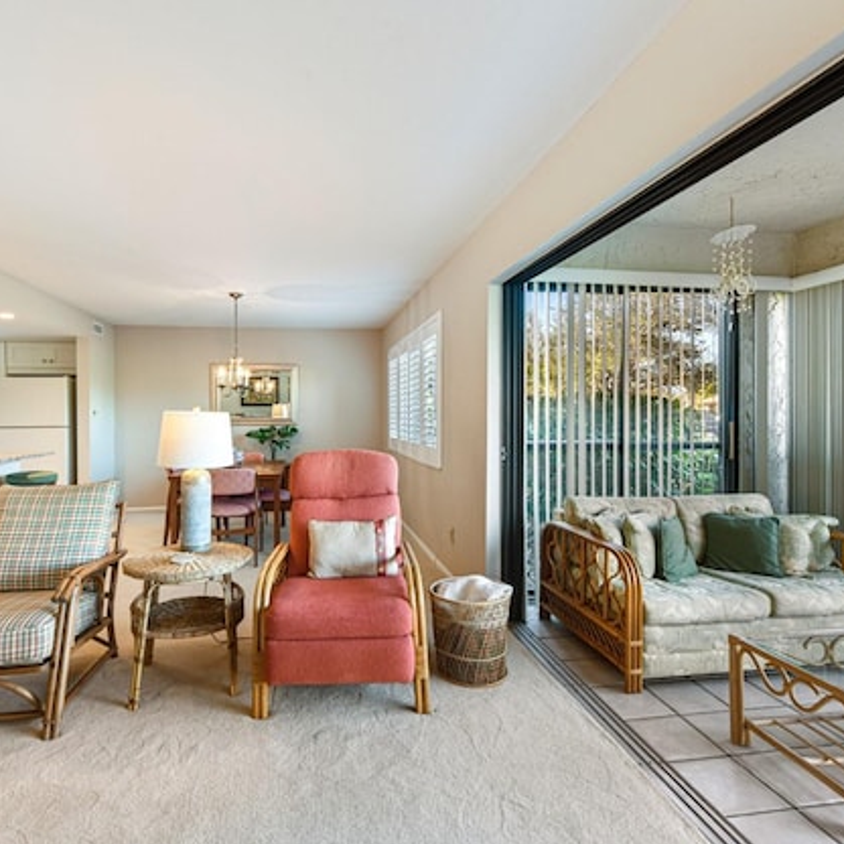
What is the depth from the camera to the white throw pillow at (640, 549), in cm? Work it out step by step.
Edges: (646, 512), (643, 577)
Actual size across the view ~ 35.1 cm
Size in pixels = sqrt((646 - 643)**2 + (577 - 512)**2) = 65 px
Focal length ~ 540 px
Distance = focal length * actual size / size in pixels = 540 * 35.1 / 65 = 291.6 cm
